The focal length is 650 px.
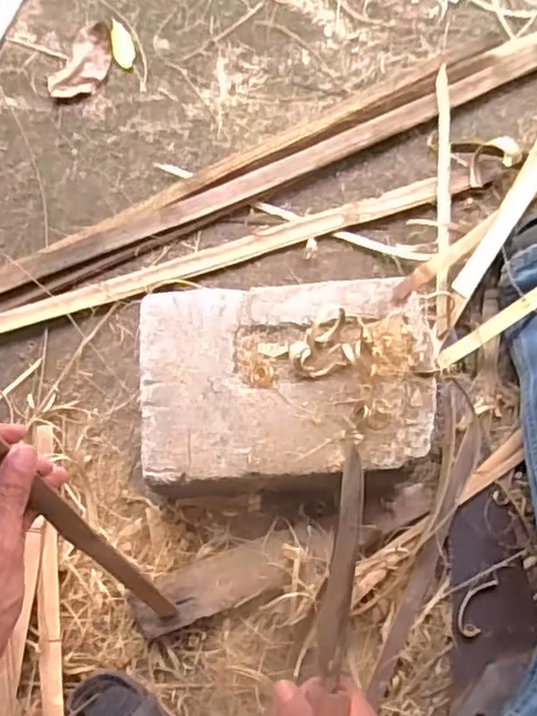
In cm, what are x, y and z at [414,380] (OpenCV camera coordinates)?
(14.0, 2.5, 63.8)

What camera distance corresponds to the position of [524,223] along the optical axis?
79.4 centimetres

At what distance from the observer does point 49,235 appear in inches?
31.61

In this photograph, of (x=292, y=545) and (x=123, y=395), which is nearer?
(x=292, y=545)

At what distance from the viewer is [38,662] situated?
598mm

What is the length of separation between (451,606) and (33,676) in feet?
1.401

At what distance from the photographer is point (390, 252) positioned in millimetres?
808

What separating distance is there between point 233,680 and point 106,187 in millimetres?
591

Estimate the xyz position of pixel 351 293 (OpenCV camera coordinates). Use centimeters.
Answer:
(8.1, -5.9, 67.1)

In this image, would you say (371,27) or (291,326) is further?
(371,27)

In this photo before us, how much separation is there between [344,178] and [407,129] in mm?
95

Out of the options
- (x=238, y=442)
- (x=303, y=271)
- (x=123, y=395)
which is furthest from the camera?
(x=303, y=271)

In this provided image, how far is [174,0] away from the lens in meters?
0.940

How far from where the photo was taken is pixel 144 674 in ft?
1.989

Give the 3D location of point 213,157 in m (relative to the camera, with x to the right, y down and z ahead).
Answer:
(-0.070, -0.241, 0.860)

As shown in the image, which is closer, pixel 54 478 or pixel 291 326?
pixel 54 478

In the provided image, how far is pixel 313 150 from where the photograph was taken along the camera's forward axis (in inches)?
33.03

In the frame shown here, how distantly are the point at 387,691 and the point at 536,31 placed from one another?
810 millimetres

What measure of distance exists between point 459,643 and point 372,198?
1.695 feet

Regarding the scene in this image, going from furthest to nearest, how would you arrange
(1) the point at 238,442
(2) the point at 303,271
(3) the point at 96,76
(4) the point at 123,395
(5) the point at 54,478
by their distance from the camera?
(3) the point at 96,76 > (2) the point at 303,271 > (4) the point at 123,395 > (1) the point at 238,442 > (5) the point at 54,478

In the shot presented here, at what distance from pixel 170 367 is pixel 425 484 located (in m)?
0.297

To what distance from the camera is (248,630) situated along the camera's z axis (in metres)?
0.625

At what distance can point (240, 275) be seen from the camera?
79.0 cm
